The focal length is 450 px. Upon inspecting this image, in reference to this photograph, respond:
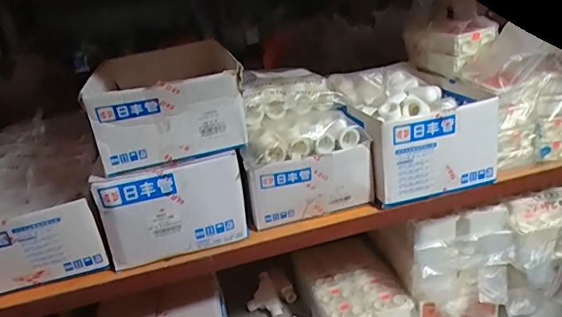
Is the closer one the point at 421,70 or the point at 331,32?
the point at 421,70

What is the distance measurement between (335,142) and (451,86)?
28.6cm

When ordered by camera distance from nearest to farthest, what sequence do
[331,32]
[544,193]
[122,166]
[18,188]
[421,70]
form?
[122,166] → [18,188] → [544,193] → [421,70] → [331,32]

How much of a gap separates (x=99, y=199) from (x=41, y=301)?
152 mm

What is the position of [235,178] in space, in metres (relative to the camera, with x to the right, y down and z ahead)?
(-0.065, 0.029, 0.642)

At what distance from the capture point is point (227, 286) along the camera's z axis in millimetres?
987

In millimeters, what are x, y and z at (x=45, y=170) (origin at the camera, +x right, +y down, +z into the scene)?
(-344, 18, 664)

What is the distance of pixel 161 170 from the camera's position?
60.1cm

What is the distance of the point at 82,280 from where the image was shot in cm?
62.2

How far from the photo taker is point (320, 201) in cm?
70.4

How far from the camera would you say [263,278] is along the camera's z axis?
1010 mm

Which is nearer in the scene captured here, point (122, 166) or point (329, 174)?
point (122, 166)

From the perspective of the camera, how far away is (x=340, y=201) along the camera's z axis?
2.344ft

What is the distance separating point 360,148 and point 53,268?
460 mm

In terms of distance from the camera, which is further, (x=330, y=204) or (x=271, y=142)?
(x=330, y=204)

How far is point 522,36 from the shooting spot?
0.689 m

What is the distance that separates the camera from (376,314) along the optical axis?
0.826 metres

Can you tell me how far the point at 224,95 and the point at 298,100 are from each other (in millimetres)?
154

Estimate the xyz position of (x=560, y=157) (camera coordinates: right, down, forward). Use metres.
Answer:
(0.480, -0.002, 0.781)

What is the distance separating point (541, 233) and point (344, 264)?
388mm

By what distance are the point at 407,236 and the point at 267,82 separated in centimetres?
37.6

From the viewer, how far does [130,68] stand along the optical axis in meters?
0.720

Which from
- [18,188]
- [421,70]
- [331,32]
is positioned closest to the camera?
[18,188]
